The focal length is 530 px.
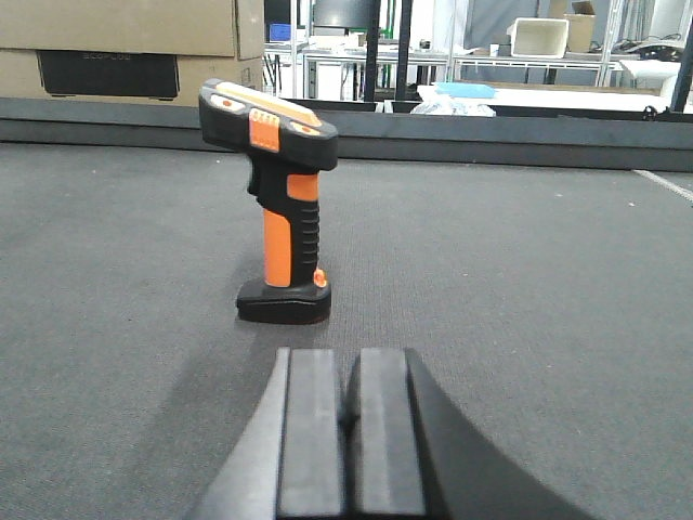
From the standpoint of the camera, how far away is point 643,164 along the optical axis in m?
0.907

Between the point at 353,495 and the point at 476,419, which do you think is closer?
the point at 353,495

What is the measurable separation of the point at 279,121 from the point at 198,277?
19.7cm

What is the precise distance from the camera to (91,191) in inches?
28.55

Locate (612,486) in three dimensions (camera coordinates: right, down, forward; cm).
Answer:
(13.9, 13.0, 28.6)

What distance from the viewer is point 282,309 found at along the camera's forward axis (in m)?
0.421

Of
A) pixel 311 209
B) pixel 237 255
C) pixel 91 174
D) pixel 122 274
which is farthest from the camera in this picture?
pixel 91 174

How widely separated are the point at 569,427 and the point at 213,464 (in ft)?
0.689

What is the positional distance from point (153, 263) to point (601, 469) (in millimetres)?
415

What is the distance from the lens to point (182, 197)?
2.334ft

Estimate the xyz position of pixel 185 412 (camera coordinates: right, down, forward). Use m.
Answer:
(-0.101, 0.105, 0.330)

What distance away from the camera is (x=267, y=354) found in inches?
15.27

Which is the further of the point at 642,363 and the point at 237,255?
the point at 237,255

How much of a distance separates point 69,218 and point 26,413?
35.8 centimetres

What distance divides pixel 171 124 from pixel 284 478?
94.8 centimetres

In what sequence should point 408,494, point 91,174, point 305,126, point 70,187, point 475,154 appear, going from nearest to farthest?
1. point 408,494
2. point 305,126
3. point 70,187
4. point 91,174
5. point 475,154

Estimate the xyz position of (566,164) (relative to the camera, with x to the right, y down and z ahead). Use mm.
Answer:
(369, -133, 915)

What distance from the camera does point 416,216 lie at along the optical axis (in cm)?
67.2

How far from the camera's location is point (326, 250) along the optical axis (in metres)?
0.568

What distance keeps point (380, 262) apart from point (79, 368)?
286 mm

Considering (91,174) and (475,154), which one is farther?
(475,154)

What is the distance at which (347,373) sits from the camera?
374 mm

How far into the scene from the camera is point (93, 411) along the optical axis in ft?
1.079
